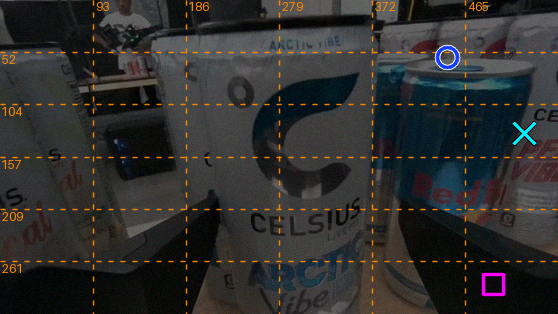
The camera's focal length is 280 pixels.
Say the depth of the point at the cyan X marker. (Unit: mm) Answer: 166
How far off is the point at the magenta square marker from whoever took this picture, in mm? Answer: 65
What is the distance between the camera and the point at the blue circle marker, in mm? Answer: 213
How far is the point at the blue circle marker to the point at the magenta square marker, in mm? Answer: 199
